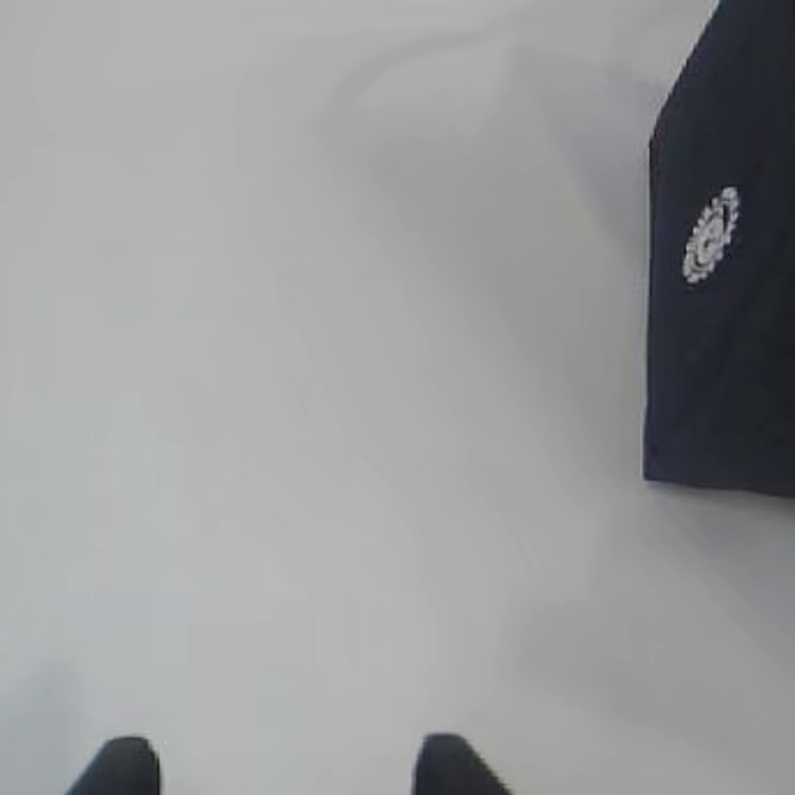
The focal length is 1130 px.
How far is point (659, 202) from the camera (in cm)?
48.5
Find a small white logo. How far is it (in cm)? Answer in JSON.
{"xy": [710, 241], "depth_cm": 39.2}
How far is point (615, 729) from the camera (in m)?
0.365
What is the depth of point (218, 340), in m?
0.492
